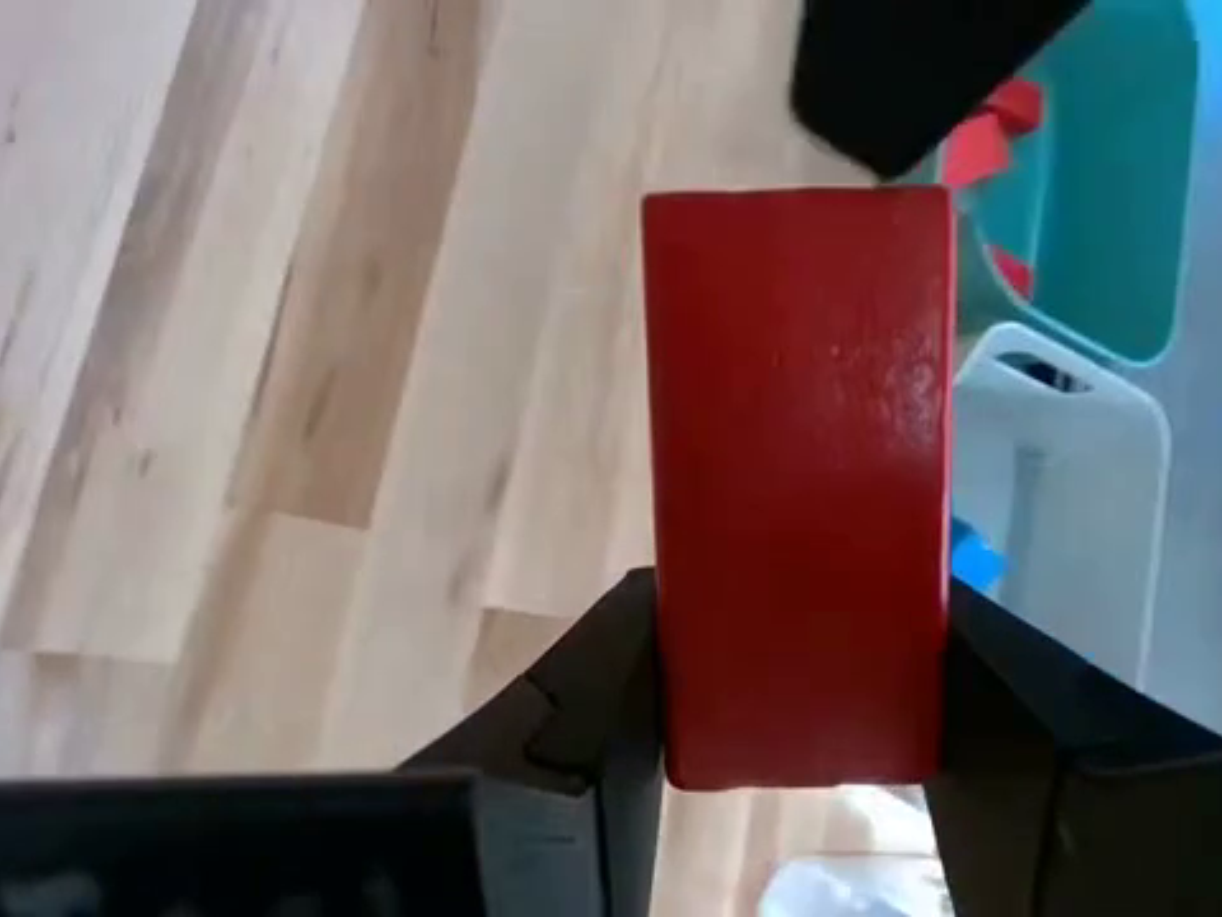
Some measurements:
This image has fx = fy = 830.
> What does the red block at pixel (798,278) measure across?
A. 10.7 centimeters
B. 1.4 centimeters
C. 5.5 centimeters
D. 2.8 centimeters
D
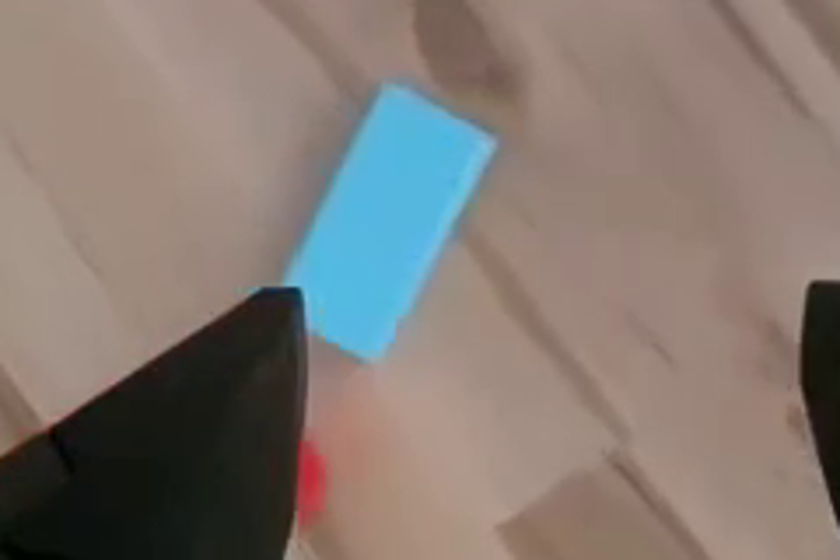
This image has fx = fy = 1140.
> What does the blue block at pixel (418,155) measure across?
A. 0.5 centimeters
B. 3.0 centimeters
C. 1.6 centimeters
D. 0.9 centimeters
B
